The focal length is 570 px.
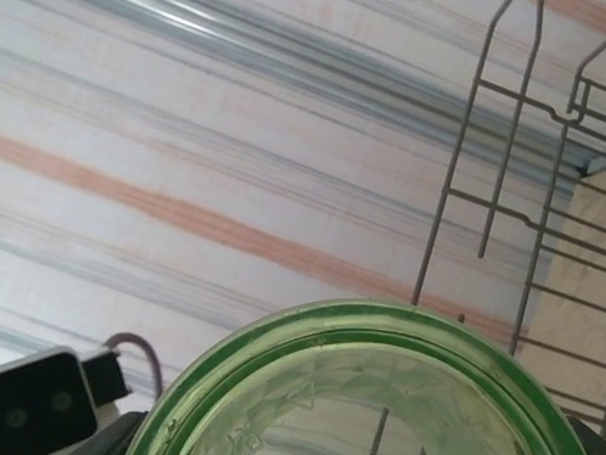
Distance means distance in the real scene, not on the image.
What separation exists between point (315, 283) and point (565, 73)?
39.5 cm

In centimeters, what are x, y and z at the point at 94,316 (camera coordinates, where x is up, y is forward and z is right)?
(-11.5, 74.4, -26.8)

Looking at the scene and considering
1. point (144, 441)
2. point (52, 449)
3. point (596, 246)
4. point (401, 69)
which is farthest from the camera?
point (401, 69)

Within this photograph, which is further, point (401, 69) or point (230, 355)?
point (401, 69)

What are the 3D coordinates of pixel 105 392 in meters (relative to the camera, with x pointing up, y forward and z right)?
(-0.076, 0.262, -0.090)

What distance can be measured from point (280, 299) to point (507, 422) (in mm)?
682

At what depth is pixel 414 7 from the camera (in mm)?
589

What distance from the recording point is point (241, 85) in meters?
0.779

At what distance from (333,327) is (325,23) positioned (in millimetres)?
656

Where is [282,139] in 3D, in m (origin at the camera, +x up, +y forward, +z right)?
(0.118, 0.776, -0.027)

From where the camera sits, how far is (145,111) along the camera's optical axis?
0.769m

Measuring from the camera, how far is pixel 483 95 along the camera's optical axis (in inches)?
28.23

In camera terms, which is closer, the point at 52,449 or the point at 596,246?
the point at 52,449

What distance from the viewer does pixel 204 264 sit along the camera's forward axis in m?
0.758

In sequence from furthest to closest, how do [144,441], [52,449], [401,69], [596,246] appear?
[401,69], [596,246], [52,449], [144,441]

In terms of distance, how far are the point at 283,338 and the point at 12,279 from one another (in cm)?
74.8

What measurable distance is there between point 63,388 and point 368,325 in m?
0.201

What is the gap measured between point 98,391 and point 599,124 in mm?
631

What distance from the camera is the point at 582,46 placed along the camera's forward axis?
53.4 cm

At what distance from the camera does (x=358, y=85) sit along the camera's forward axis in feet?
2.531

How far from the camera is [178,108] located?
30.40 inches

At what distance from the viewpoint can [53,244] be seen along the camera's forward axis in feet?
2.454

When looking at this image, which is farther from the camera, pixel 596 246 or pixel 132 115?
pixel 132 115
